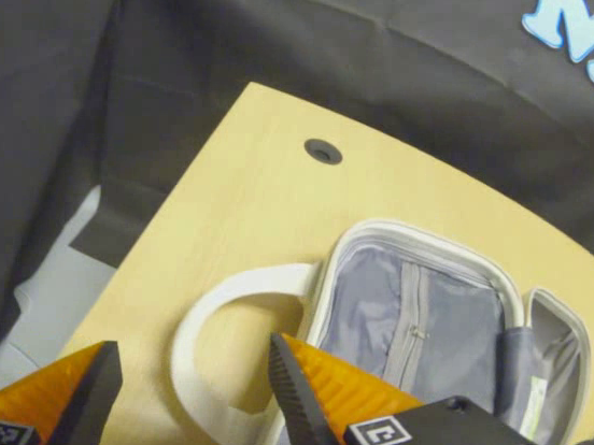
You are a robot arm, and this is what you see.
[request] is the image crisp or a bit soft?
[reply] It's a bit soft, with fine detail smeared.
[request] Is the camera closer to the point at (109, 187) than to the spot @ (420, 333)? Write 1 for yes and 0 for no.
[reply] 0
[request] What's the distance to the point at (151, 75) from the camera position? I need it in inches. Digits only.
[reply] 31.1
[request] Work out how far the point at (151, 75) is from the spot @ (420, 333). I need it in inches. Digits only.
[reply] 35.6
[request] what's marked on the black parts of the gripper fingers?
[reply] white square symbols
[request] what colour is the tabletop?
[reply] It's a light yellowish tan.
